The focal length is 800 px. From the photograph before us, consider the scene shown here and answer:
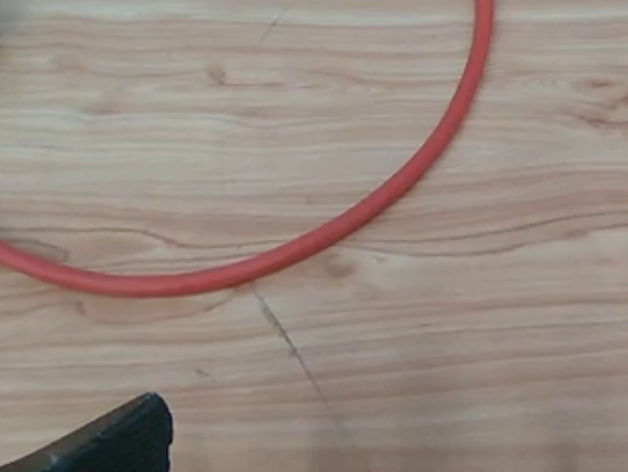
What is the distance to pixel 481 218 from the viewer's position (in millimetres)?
234

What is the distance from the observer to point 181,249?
0.240 meters

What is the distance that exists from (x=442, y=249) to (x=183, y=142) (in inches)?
3.52

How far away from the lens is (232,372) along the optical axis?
218mm

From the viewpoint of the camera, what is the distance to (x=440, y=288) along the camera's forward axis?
0.734 feet

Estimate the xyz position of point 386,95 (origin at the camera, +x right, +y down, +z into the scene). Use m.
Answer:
(0.024, -0.045, 0.262)

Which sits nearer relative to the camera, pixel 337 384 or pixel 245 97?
pixel 337 384

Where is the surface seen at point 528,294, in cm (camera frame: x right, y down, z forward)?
(6.1, 1.6, 22.0)

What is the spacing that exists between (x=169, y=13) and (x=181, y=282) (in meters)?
0.108

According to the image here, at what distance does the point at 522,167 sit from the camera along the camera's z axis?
0.242 m

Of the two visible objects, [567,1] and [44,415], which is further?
[567,1]

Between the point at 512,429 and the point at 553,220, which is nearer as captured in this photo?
the point at 512,429

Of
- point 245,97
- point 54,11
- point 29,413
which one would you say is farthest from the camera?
point 54,11

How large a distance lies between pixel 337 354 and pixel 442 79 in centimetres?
10.2

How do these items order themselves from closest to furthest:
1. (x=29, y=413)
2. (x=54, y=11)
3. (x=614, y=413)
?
1. (x=614, y=413)
2. (x=29, y=413)
3. (x=54, y=11)

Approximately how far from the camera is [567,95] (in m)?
0.254

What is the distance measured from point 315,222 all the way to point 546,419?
89 mm

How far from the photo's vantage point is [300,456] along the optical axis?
203 mm

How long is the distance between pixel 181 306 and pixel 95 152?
6.4 centimetres

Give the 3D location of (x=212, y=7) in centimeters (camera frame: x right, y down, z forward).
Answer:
(-3.4, -7.8, 29.0)

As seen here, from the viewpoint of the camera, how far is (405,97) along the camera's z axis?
26.0cm

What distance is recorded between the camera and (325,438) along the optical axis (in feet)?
0.672

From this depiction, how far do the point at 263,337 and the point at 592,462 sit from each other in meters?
0.094
